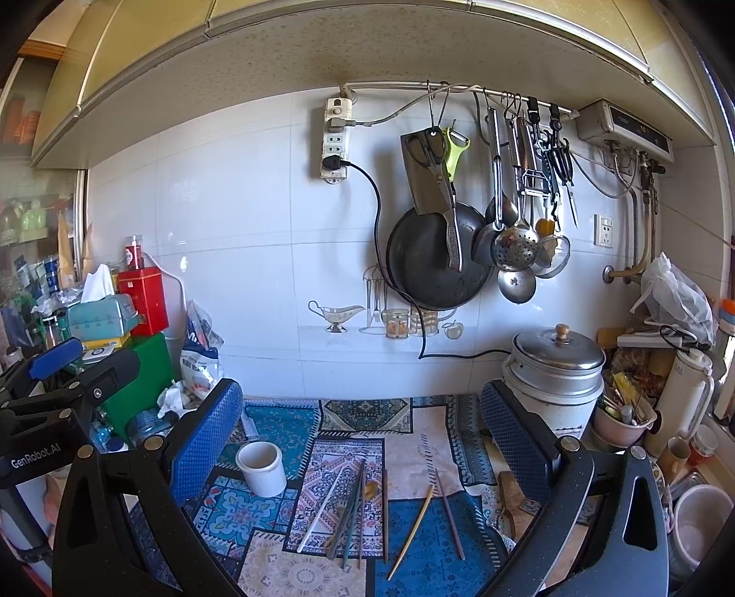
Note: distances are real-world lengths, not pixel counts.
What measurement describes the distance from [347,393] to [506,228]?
0.55 meters

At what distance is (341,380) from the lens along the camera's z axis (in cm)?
71.4

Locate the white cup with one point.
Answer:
[261,468]

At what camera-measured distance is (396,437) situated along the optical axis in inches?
25.56

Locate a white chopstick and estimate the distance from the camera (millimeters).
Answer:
(310, 530), 381 millimeters

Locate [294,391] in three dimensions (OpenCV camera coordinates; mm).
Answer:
(-178, 241, 736)

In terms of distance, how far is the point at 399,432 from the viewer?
2.189 feet

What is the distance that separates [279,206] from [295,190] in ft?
0.17

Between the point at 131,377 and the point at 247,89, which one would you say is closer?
the point at 131,377

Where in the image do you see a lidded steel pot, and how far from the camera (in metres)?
(555, 367), 0.425 metres

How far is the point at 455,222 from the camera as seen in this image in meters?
0.49

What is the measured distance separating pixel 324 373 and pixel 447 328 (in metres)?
0.33

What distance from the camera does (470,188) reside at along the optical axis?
1.854 feet

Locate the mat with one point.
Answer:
[427,551]

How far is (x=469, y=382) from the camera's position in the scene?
687mm

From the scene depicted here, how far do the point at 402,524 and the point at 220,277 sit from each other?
699mm

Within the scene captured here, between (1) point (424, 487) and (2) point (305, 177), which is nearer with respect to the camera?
(1) point (424, 487)

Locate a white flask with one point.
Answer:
(684, 395)

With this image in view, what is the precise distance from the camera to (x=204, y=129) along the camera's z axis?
0.57m

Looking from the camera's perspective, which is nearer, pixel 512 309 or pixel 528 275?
pixel 528 275

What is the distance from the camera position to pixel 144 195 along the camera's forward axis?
2.060 ft

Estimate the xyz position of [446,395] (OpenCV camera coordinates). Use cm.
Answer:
(23.1, 24.4, 70.0)

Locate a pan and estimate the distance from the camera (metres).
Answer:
[432, 257], 0.539 metres
